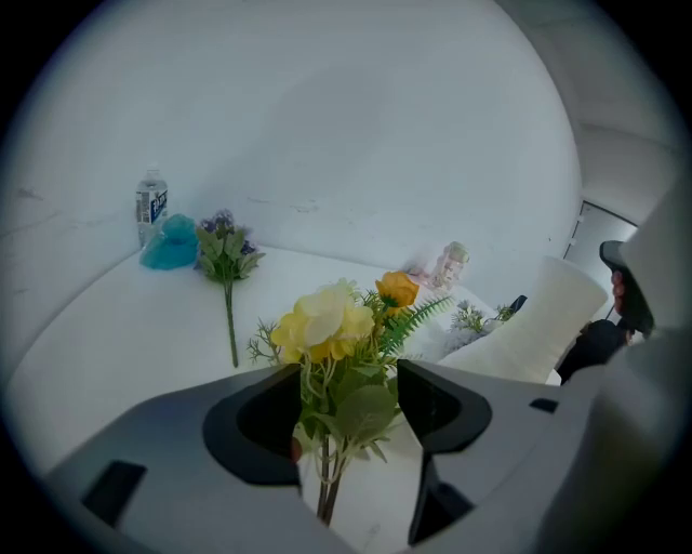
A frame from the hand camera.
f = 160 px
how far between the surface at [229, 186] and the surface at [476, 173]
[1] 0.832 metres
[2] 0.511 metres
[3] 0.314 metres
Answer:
[1]
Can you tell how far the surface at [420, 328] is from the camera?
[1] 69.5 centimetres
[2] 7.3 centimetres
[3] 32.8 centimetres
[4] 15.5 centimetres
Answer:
[3]
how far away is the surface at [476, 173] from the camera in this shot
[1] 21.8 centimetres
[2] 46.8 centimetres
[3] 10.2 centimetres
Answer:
[2]
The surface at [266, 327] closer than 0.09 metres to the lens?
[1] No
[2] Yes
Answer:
[1]
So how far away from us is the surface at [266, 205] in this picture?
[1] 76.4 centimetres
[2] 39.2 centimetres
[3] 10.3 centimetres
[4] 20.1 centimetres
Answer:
[2]
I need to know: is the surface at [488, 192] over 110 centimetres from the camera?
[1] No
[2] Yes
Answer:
[1]
